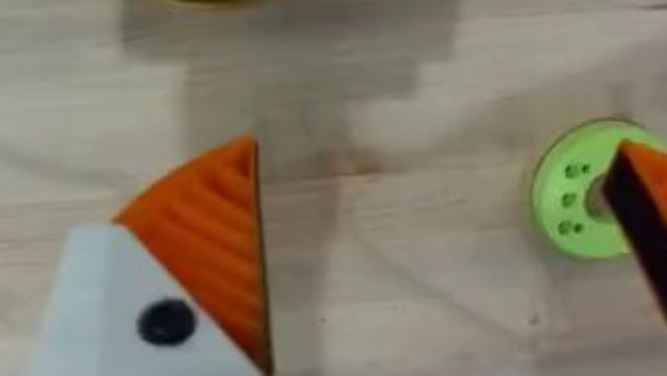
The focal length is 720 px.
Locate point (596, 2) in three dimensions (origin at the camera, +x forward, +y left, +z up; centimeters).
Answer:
(44.4, -15.4, 10.9)

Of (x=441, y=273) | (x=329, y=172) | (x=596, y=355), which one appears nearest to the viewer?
(x=329, y=172)

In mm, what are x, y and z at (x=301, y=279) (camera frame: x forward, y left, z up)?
(469, 21, -59)

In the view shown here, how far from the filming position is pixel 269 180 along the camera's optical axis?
44.0 centimetres

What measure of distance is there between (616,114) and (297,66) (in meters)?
0.20

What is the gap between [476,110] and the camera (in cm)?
45.2

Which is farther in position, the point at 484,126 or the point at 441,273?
the point at 441,273

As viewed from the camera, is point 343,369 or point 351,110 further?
point 343,369

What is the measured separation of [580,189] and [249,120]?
0.21 m

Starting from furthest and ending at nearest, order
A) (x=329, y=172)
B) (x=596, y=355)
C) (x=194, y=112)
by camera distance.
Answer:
(x=596, y=355)
(x=329, y=172)
(x=194, y=112)

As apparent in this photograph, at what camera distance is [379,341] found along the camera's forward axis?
1.633ft

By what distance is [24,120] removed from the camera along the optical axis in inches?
15.64

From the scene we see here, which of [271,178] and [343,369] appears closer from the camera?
[271,178]

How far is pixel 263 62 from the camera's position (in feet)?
1.36

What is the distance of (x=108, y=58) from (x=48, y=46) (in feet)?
0.11

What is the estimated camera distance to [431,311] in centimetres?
49.7

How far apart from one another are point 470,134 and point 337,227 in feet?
0.33

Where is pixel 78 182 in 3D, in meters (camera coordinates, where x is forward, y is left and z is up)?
(0.417, 0.151, 0.003)

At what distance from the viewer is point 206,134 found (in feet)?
1.39

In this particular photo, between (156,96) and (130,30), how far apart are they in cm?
4.0

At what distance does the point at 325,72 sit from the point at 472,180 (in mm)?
120

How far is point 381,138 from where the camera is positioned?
446 millimetres

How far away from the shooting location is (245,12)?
1.322 feet
